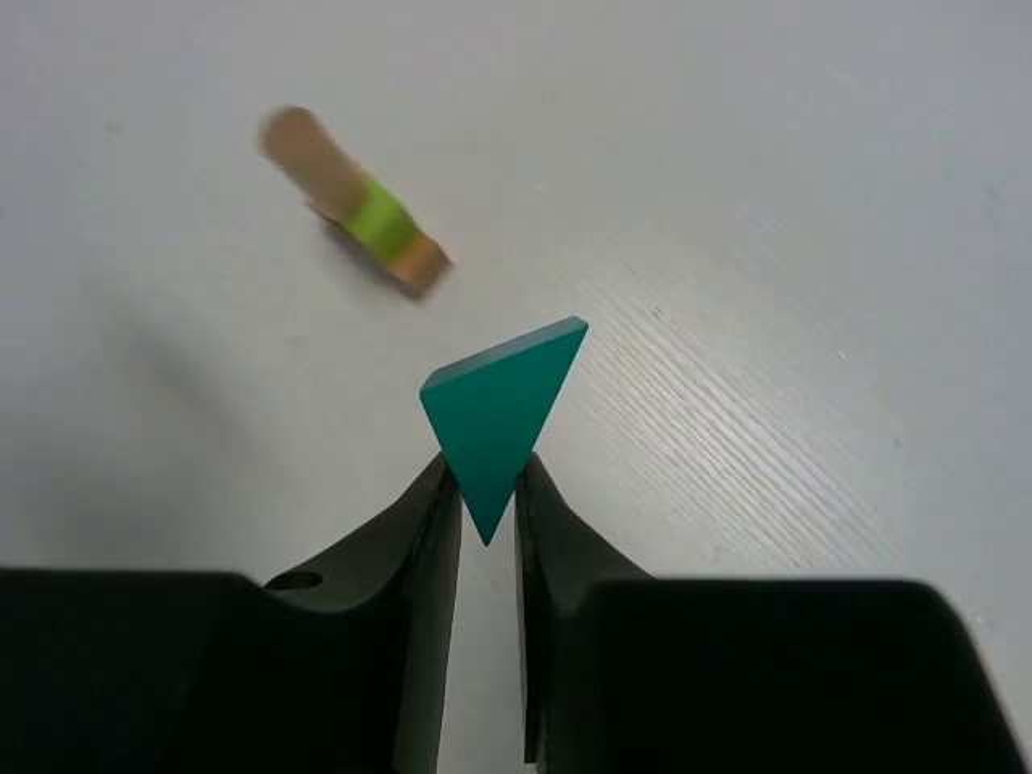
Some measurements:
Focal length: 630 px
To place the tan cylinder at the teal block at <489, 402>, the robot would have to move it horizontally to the right in the image.
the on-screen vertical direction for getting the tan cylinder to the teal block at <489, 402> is down
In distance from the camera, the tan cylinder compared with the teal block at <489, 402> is farther.
